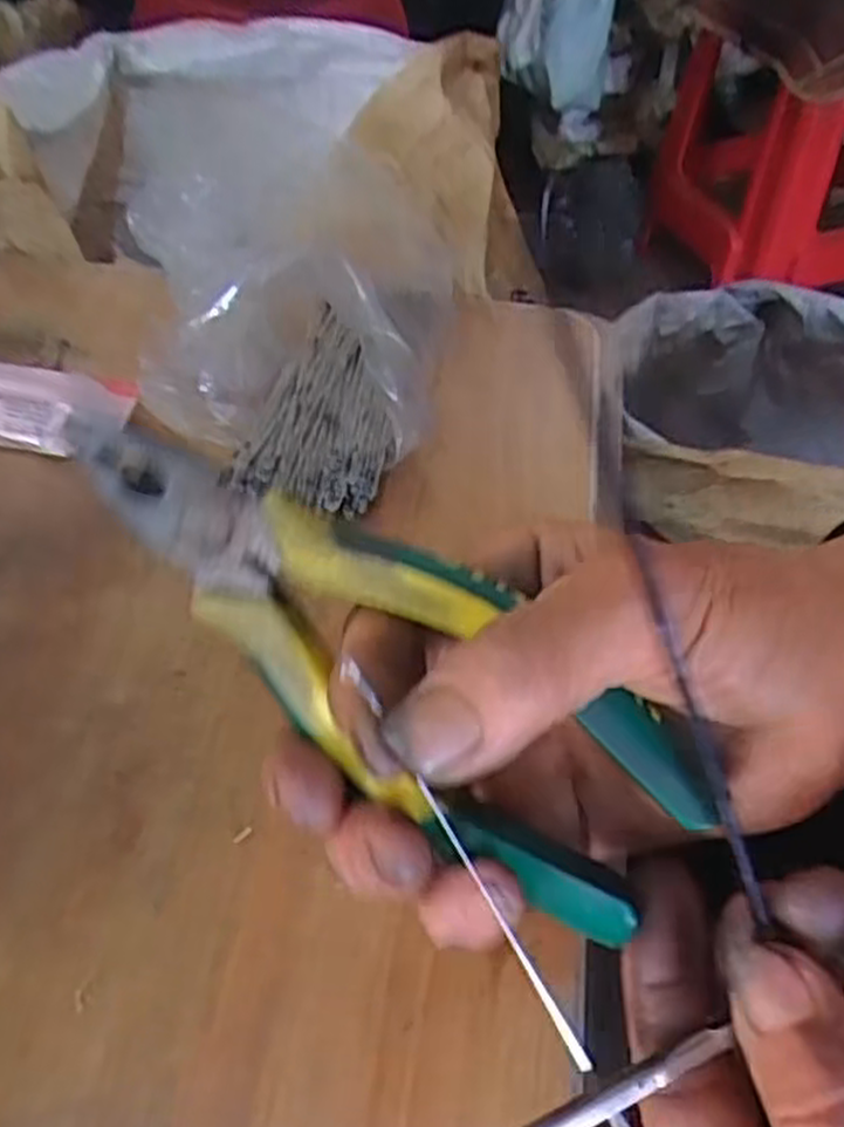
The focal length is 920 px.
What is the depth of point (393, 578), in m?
0.179
